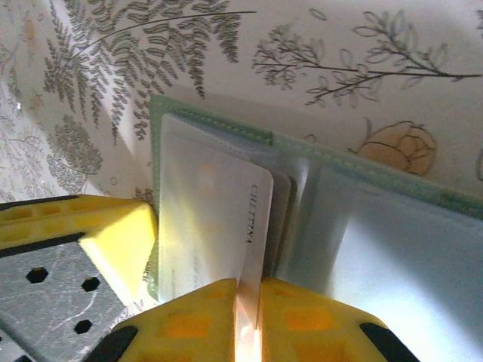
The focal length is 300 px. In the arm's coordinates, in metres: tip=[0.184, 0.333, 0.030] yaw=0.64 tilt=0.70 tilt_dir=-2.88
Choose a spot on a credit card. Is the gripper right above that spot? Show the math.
Credit card: at (215, 219)
Going straight down, the gripper lands at: (247, 292)
Gap right in the image ≈ -0.016 m
Gap up in the image ≈ 0.021 m
Image right, in the arm's axes = (cos(yaw), sin(yaw)) = (cos(0.64), sin(0.64)) = (0.802, 0.597)
Image up, in the arm's axes = (-sin(yaw), cos(yaw)) = (-0.597, 0.802)
Move = gap right × image right + gap up × image up = -0.016 × (0.802, 0.597) + 0.021 × (-0.597, 0.802) = (-0.025, 0.007) m
Target = tip + move = (0.184, 0.333) + (-0.025, 0.007) = (0.159, 0.340) m
Length of the move = √((-0.025)² + 0.007²) = 0.026 m
Lined up (within 0.02 m)? 0.026 ≥ 0.02, so no
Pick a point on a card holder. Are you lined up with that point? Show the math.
Card holder: at (198, 113)
Going straight down, the gripper lands at: (247, 292)
Gap right in the image ≈ -0.034 m
Gap up in the image ≈ 0.056 m
Image right, in the arm's axes = (cos(yaw), sin(yaw)) = (cos(0.64), sin(0.64)) = (0.802, 0.597)
Image up, in the arm's axes = (-sin(yaw), cos(yaw)) = (-0.597, 0.802)
Move = gap right × image right + gap up × image up = -0.034 × (0.802, 0.597) + 0.056 × (-0.597, 0.802) = (-0.061, 0.025) m
Target = tip + move = (0.184, 0.333) + (-0.061, 0.025) = (0.123, 0.358) m
Length of the move = √((-0.061)² + 0.025²) = 0.066 m
Lined up (within 0.02 m)? 0.066 ≥ 0.02, so no
